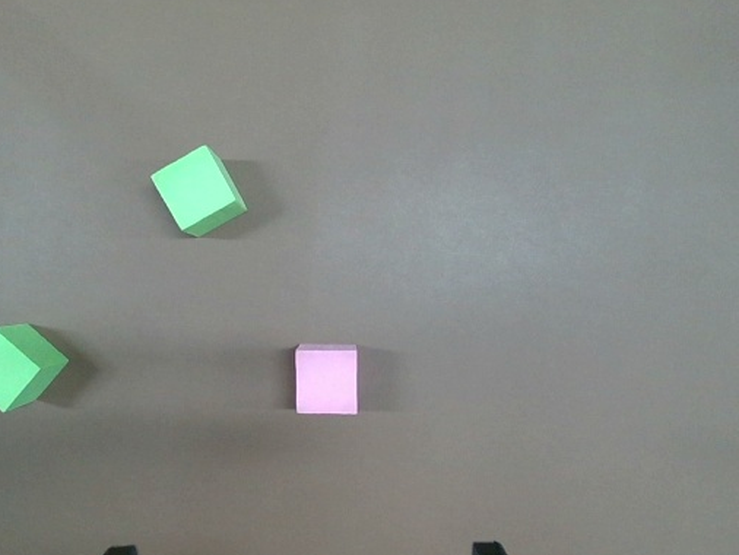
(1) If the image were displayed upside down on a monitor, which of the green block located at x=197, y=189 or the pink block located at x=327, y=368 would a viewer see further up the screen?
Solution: the pink block
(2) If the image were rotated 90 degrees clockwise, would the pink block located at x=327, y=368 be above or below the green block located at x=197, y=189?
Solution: below
